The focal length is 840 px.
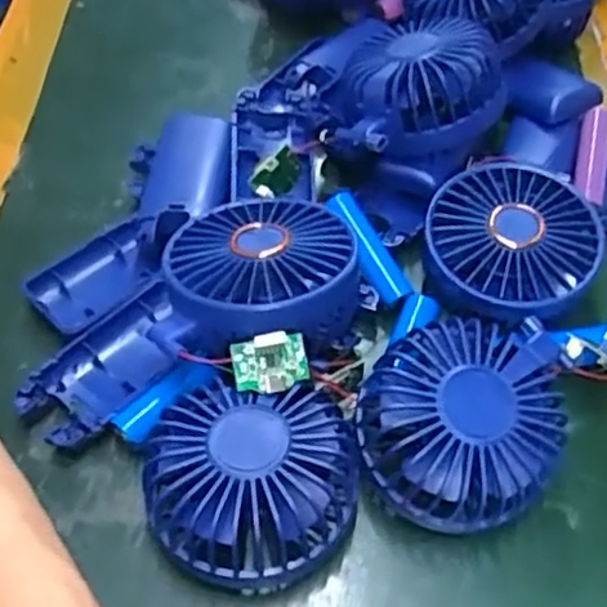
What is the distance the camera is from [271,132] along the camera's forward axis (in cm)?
48.5

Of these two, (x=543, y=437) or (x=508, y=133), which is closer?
(x=543, y=437)

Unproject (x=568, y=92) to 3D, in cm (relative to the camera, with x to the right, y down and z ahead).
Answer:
(15.8, -12.6, 48.7)

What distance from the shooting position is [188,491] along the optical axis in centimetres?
32.5

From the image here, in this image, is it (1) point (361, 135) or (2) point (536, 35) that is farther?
(2) point (536, 35)

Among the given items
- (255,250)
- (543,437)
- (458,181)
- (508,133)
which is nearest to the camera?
(543,437)

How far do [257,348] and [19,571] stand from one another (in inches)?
4.83

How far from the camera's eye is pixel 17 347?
0.41 meters

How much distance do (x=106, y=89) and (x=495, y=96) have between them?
0.25 meters

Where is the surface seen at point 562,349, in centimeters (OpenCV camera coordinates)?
(11.8, 2.1, 37.6)

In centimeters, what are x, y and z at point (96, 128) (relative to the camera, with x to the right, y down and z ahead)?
(-12.4, -10.6, 51.4)

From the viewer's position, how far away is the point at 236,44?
585mm

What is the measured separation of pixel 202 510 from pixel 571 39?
1.391ft

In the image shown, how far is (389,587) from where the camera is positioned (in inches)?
13.39

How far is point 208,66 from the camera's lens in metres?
0.56

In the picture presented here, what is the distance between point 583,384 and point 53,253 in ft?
0.91

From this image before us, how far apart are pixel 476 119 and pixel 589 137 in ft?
0.32

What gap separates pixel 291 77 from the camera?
1.715ft

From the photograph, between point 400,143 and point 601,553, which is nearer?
point 601,553

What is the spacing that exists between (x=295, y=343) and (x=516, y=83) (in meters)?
0.26

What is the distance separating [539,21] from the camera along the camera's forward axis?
0.51m

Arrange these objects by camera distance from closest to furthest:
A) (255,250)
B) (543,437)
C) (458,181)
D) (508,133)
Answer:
(543,437) → (255,250) → (458,181) → (508,133)

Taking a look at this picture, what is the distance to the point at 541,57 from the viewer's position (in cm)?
52.8
